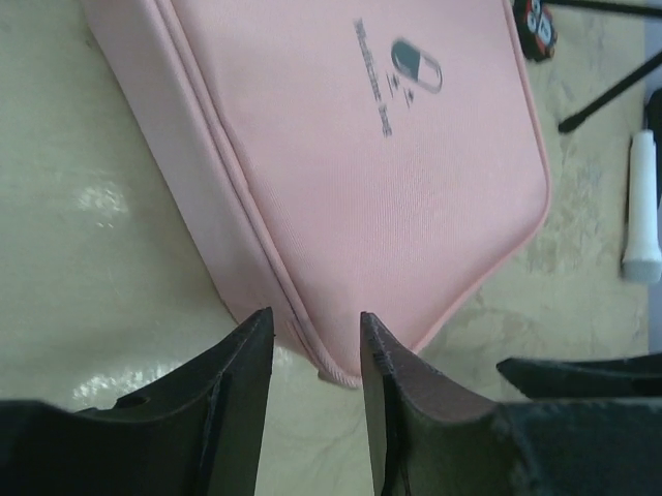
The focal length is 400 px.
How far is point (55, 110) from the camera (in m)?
0.190
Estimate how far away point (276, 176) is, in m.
0.153
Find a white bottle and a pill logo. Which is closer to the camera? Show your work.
White bottle: at (642, 258), depth ≈ 57.2 cm
Pill logo: at (412, 62), depth ≈ 20.2 cm
Depths: 20.2 < 57.2
Closer to the camera: pill logo
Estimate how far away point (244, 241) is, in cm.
16.0
